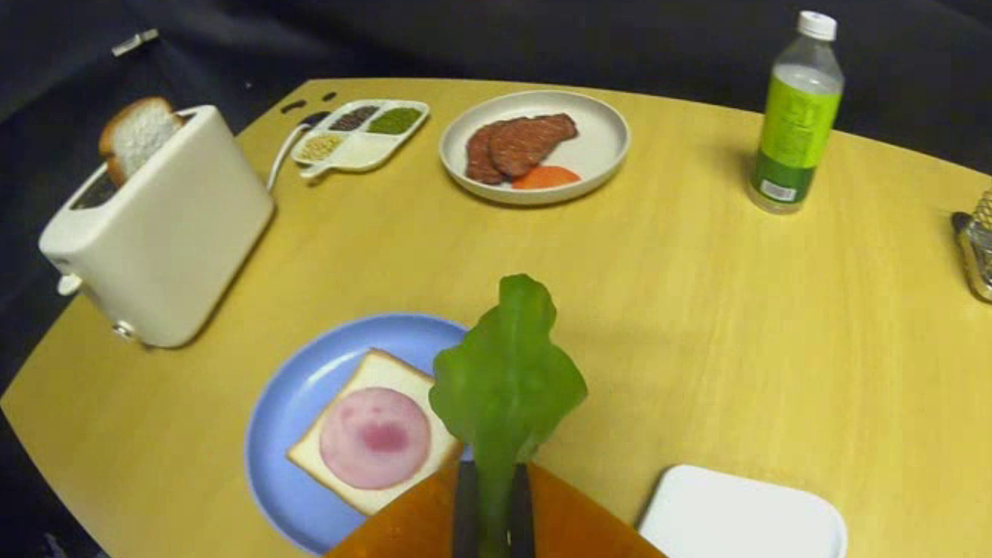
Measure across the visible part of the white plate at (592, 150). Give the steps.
Physical span ≈ 20.8 cm
Opposite edges: (441, 147), (628, 147)
Span in the image = 628 - 441 = 187 px
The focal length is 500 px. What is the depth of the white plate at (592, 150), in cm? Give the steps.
Distance = focal length × physical span / span in the image = 500 × 20.8 / 187 = 55.6 cm
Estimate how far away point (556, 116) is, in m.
0.548
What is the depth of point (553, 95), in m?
0.572
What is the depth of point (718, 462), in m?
0.291
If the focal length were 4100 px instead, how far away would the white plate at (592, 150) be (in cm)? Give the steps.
Distance = focal length × physical span / span in the image = 4100 × 20.8 / 187 = 456.0 cm
